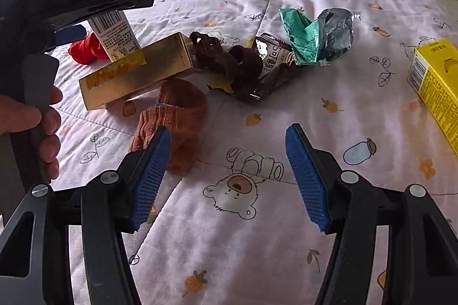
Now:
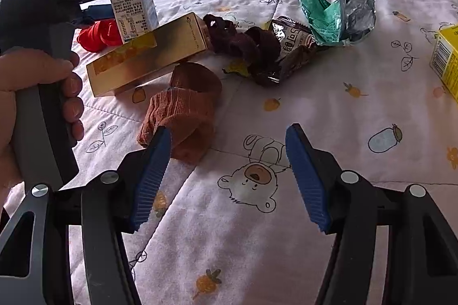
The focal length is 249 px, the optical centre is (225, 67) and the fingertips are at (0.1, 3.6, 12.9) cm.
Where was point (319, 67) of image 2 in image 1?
[299, 84]
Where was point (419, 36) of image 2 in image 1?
[399, 51]
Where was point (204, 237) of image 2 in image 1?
[191, 241]
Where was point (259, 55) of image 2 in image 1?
[242, 72]
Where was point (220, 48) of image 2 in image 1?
[206, 64]
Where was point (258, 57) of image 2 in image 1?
[240, 74]
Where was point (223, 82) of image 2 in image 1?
[208, 98]
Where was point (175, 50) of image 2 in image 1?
[163, 68]
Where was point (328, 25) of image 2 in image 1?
[308, 44]
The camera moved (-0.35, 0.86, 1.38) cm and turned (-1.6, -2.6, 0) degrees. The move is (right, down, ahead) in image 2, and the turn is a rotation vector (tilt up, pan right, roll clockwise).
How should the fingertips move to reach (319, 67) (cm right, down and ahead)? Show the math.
Same point in image 1: (299, 84)
Lens distortion: small
Without the rotation = (299, 84) rotated by (1.6, 2.6, 0) degrees = (311, 77)
Parallax in y = 77 - 67 = 10 px
Pixels from centre = 77 - 67 = 10 px
Depth = (focal length · move down - pixels from centre · move ahead) / parallax = (249 · 0.86 - 10 · 1.38) / 10 = (214.14 - 13.8) / 10 = 200.34 / 10 = 20.0 cm
Right of the camera ≈ 7.9 cm
Down from the camera ≈ 0.0 cm
Offset = (right, down, depth) - fingertips = (7.9, 0.0, 20.0) - (0.1, 3.6, 12.9) = (7.8, -3.6, 7.1) cm
Would the fingertips close on that exact spot? no
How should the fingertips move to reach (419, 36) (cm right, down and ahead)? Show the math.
Same point in image 1: (399, 51)
Lens distortion: too large to triangulate
Depth by eye ≈ 19.3 cm
Right of the camera ≈ 19.6 cm
Down from the camera ≈ -3.1 cm
Offset = (right, down, depth) - fingertips = (19.6, -3.1, 19.3) - (0.1, 3.6, 12.9) = (19.5, -6.7, 6.4) cm
Would the fingertips close on that exact spot? no
